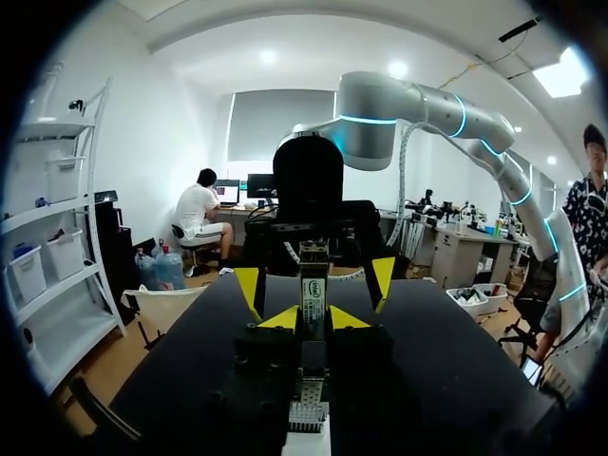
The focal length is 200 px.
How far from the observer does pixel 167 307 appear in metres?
0.58

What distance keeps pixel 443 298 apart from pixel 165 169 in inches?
110.44

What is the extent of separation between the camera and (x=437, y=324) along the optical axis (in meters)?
0.36

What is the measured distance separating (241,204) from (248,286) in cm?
269.2

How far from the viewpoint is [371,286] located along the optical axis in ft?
0.49

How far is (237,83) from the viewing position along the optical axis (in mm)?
2211

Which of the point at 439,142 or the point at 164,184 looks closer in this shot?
the point at 164,184

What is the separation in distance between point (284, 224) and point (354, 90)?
22.6 centimetres

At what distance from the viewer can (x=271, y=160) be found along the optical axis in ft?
9.14

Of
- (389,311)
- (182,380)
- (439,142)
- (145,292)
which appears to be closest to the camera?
(182,380)

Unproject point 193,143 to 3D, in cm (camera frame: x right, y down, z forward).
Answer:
(-175.2, -129.4, 233.3)

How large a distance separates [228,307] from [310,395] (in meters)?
0.35

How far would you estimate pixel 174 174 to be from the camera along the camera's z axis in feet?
6.83

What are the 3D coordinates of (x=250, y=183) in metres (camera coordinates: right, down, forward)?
(-0.848, -0.656, 2.552)

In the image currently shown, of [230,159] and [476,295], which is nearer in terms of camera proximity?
[476,295]

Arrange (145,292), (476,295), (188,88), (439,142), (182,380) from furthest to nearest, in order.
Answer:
(439,142) → (188,88) → (476,295) → (145,292) → (182,380)

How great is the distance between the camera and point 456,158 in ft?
8.09

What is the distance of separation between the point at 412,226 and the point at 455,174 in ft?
4.42

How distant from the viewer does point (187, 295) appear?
610mm

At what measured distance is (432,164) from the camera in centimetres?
257.5

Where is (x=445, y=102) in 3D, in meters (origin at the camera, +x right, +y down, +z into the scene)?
(0.234, -0.231, 0.239)

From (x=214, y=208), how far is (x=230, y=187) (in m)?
0.81

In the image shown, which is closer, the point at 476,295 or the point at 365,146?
the point at 365,146
